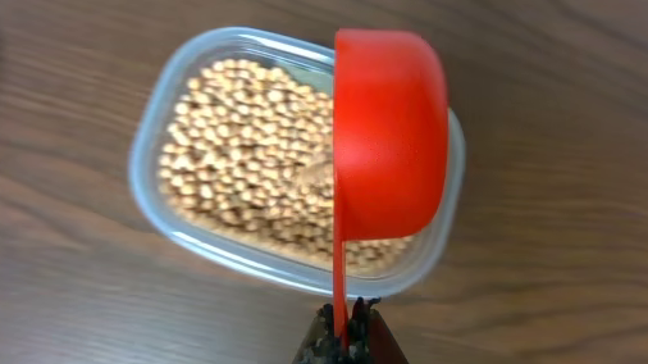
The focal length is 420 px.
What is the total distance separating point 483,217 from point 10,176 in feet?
1.03

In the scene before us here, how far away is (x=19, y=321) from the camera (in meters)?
0.25

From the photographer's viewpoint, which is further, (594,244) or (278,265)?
(594,244)

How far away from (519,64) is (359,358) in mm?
304

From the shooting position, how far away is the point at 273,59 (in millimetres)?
226

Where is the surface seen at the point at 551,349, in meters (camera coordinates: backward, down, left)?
(-0.273, 0.114, -0.155)

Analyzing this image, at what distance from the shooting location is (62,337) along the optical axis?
9.96 inches

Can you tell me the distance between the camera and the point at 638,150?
307 millimetres

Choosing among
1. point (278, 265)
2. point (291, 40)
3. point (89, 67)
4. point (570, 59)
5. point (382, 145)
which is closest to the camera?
point (382, 145)

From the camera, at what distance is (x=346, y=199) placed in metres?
0.11

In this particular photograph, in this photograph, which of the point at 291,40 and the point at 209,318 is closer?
the point at 291,40

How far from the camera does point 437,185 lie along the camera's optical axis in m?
0.11

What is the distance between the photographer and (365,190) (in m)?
0.10

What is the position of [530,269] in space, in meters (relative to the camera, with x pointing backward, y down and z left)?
(-0.283, 0.061, -0.144)

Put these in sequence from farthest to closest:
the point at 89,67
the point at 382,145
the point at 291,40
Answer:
the point at 89,67 > the point at 291,40 > the point at 382,145

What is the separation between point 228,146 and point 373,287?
10.6 centimetres

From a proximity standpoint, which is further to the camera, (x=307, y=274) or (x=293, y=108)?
(x=293, y=108)

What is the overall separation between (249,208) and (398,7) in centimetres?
19.4

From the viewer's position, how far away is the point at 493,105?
0.997 feet

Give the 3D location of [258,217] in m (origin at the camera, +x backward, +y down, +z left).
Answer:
(-0.228, 0.019, 0.036)

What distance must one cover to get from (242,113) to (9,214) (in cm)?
16.8

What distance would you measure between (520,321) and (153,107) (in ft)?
0.87

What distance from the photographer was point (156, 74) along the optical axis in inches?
11.36
